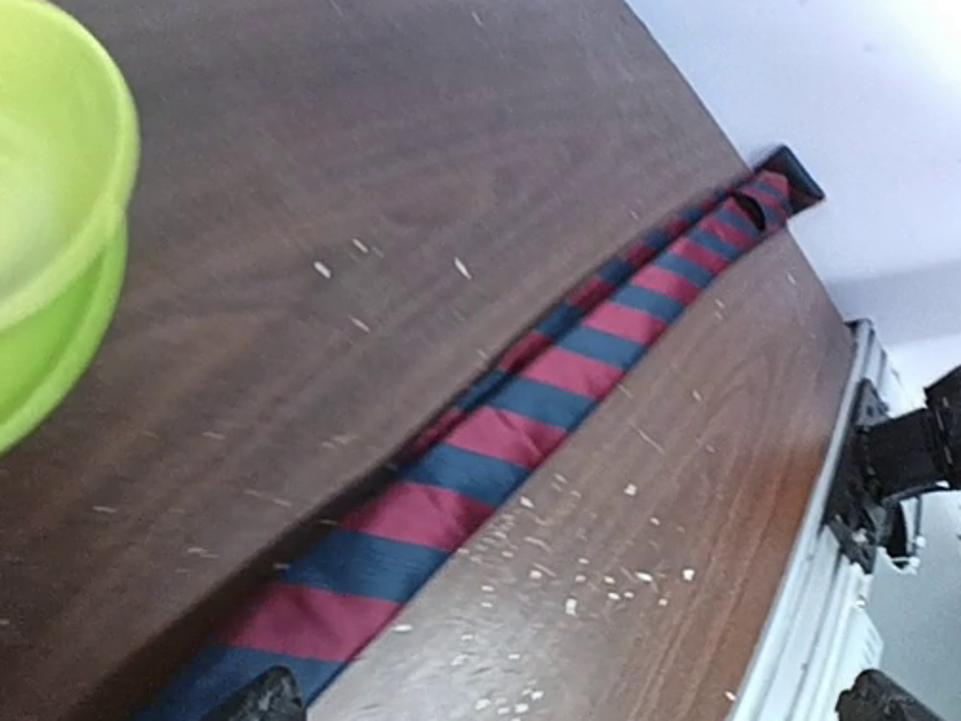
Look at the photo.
Q1. To drag the lime bowl seen at <40, 134> away from the centre of the photo, which way should it be pulled, left or right?
A1. left

Q2. Which image direction, left or right, takes a centred tool away from the lime bowl seen at <40, 134>?
A2. right

